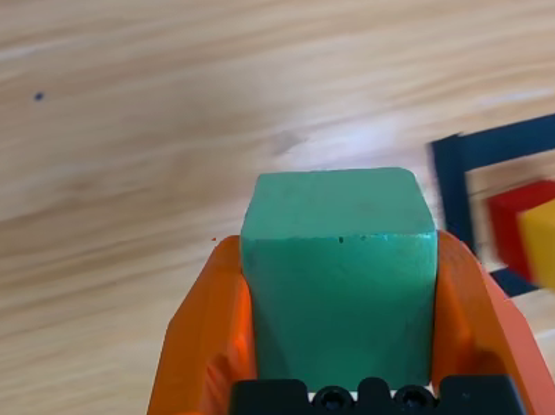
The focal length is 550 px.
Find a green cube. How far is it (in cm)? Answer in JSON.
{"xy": [337, 242], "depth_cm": 11.6}
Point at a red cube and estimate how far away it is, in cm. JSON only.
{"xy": [521, 198], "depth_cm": 29.1}
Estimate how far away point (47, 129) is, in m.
0.266
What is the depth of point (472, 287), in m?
0.114
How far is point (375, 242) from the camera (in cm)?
11.6
